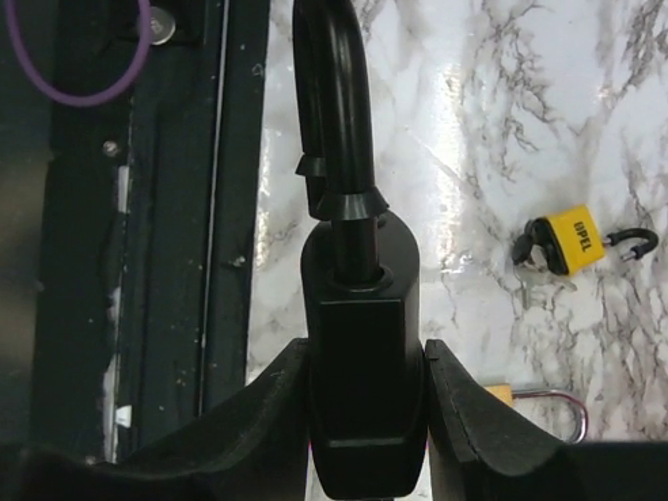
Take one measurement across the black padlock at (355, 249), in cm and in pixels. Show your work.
Physical size ≈ 2.4 cm
Edges: (303, 252), (417, 247)
Size in pixels = sqrt((417 - 303)^2 + (252 - 247)^2) = 114 px
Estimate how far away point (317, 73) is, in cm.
9.2
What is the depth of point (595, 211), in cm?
42.2
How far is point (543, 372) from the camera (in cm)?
41.5
